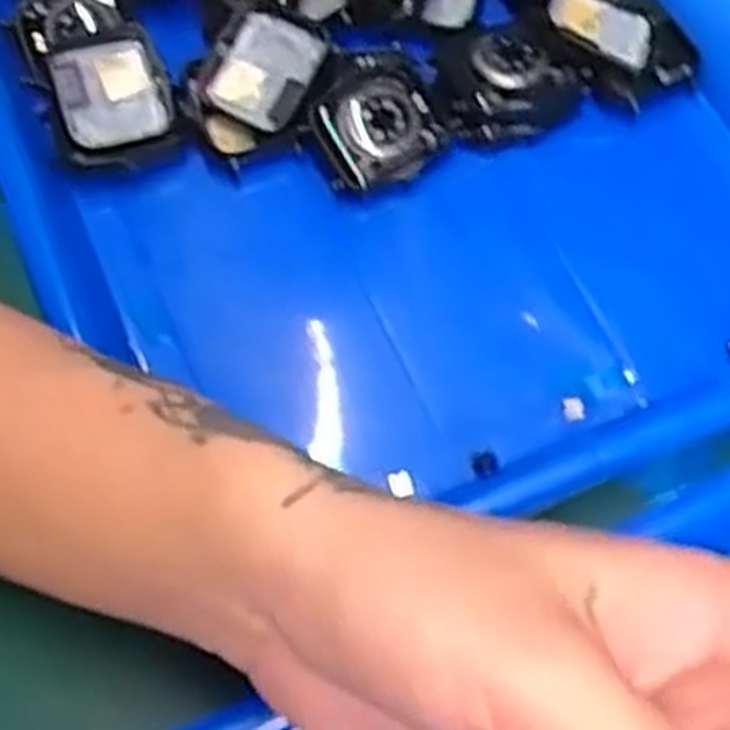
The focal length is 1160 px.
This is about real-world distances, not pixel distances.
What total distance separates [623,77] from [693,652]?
0.224 meters

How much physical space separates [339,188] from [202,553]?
0.165 metres

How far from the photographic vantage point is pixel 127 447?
0.867 feet

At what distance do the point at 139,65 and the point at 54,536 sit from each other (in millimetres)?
193

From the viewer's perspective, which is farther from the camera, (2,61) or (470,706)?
(2,61)

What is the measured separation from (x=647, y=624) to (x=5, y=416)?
6.07 inches

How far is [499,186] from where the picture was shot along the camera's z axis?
0.395 m

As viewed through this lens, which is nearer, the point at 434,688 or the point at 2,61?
the point at 434,688

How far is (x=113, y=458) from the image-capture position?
265 millimetres

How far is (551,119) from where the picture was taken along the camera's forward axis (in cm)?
39.1

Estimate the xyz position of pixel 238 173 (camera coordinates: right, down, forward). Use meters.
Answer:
(-0.043, -0.065, 0.388)

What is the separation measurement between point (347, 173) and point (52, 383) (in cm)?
13.7

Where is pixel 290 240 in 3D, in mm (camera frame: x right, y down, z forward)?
(-26, -43, 398)

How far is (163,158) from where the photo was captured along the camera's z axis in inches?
15.13

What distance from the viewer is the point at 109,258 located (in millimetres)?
404

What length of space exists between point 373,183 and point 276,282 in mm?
53

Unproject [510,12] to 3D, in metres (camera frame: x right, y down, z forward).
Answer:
(0.050, -0.123, 0.403)

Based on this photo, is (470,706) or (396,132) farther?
(396,132)

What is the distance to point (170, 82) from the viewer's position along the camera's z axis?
15.55 inches

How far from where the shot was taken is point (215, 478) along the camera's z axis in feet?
0.828

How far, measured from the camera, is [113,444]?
0.874 feet
